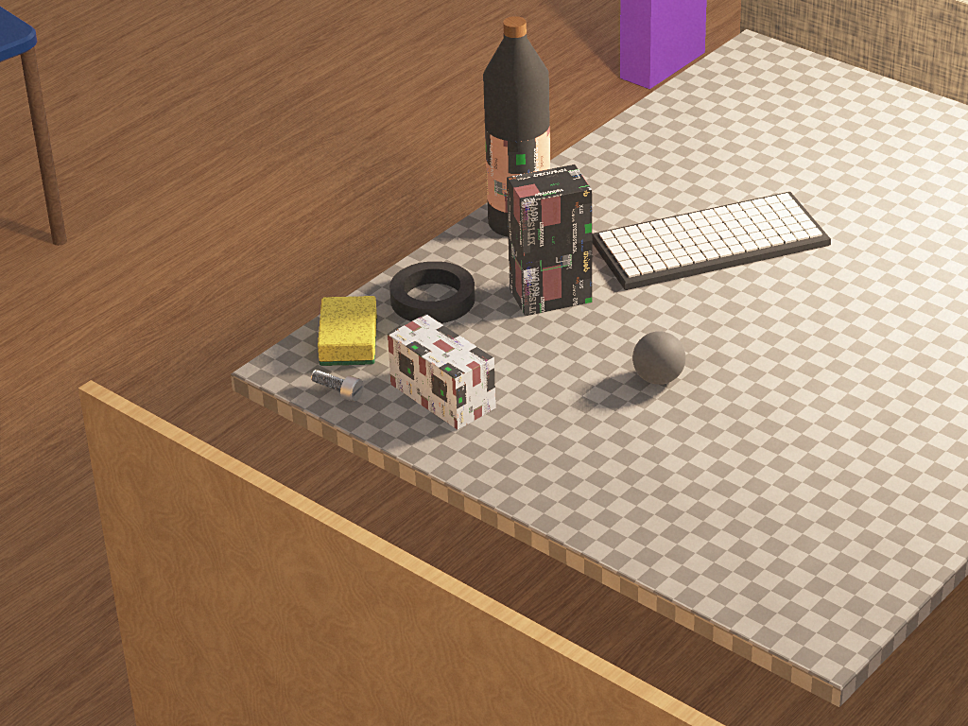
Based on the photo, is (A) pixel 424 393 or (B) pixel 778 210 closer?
(A) pixel 424 393

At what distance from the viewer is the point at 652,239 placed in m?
3.054

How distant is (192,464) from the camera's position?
257.9cm

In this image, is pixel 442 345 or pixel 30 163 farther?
pixel 30 163

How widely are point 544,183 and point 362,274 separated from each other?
1.448m

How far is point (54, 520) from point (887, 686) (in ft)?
4.553

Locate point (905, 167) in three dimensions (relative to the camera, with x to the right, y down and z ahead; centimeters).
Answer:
(60.4, -28.0, 321.5)

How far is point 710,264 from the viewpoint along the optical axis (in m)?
3.008

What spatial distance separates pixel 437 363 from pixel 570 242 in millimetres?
283

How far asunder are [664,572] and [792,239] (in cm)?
68.3

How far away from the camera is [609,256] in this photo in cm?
302.9

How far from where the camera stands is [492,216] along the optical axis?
10.167ft

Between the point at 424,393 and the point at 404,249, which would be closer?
the point at 424,393

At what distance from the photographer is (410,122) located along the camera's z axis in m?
4.745

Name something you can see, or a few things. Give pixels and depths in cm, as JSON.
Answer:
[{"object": "bolt", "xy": [345, 387], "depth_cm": 279.2}]

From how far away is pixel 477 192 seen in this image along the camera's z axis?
451.3 centimetres

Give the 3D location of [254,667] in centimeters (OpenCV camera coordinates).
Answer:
(-27.7, 36.9, 271.4)

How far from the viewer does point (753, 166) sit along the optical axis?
3.229m
